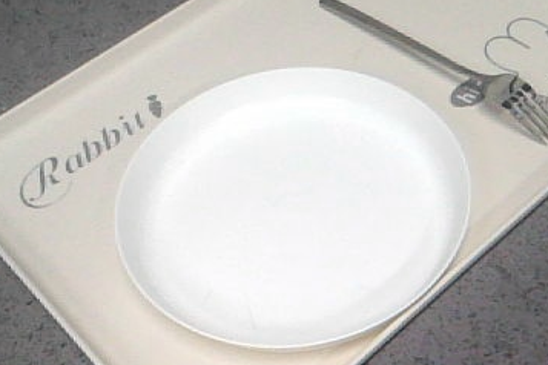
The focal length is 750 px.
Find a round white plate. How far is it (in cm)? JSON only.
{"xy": [293, 206], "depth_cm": 40.4}
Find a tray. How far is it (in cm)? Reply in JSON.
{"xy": [34, 178], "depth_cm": 43.2}
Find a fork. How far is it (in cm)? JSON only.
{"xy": [505, 91], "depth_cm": 44.1}
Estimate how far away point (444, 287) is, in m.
0.369
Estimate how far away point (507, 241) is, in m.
0.387
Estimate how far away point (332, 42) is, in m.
0.479
